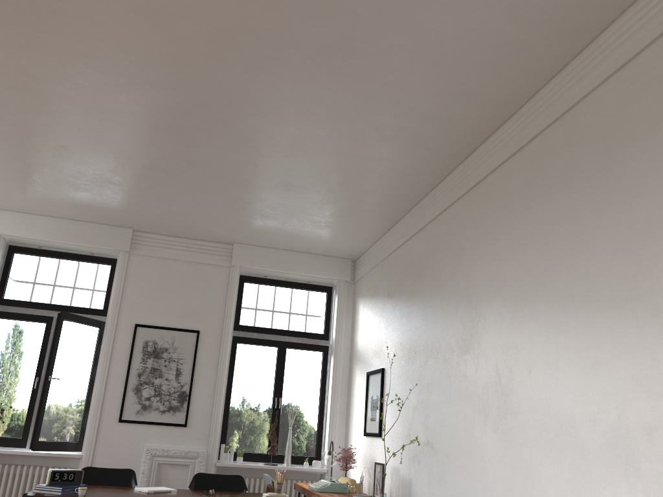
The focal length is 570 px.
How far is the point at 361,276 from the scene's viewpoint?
8.55 m

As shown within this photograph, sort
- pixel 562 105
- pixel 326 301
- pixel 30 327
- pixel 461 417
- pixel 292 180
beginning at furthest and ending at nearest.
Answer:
pixel 326 301 > pixel 30 327 > pixel 292 180 > pixel 461 417 > pixel 562 105

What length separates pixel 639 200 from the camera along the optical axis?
3236mm

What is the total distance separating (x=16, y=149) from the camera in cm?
600

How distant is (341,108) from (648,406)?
10.4 ft

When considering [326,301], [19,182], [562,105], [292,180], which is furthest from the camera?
[326,301]

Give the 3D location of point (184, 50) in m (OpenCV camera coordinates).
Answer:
(-1.08, -1.55, 4.21)

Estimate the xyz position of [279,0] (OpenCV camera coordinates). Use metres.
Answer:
(-0.33, -1.66, 3.66)

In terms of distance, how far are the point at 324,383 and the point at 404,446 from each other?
10.4ft

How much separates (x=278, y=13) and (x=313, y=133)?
1565 mm

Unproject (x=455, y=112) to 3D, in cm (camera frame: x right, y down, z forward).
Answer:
(103, -123, 475)

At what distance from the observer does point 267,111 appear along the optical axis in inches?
195

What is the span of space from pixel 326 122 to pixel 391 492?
4005 millimetres

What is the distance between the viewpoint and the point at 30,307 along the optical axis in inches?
313

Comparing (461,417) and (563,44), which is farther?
(461,417)

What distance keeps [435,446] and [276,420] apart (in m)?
3.37

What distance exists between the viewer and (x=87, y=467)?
6.12 meters

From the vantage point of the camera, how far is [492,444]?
4.40 metres

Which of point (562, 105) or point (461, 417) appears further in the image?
point (461, 417)

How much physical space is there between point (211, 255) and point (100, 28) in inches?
185

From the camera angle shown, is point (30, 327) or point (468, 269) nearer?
point (468, 269)

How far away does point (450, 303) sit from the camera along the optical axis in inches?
215

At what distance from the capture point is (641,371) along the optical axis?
10.0 ft
